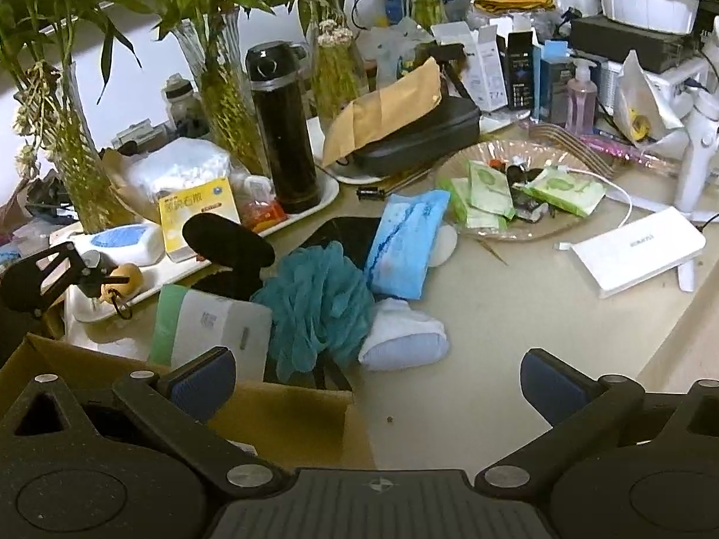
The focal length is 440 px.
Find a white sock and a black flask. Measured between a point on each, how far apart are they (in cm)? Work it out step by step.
White sock: pixel (403, 345), depth: about 37.8 cm
Black flask: pixel (284, 131), depth: about 54.9 cm
Difference in the image plane: about 27.8 cm
Depth difference = 54.9 - 37.8 = 17.1 cm
Distance = sqrt(difference in the image plane^2 + depth difference^2) = sqrt(27.8^2 + 17.1^2) = 32.6 cm
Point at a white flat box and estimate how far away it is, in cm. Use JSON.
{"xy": [640, 249], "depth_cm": 43.2}
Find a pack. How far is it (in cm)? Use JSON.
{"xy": [210, 325], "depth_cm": 32.2}
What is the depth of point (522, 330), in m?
0.41
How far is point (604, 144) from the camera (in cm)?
61.5
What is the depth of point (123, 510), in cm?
4.0
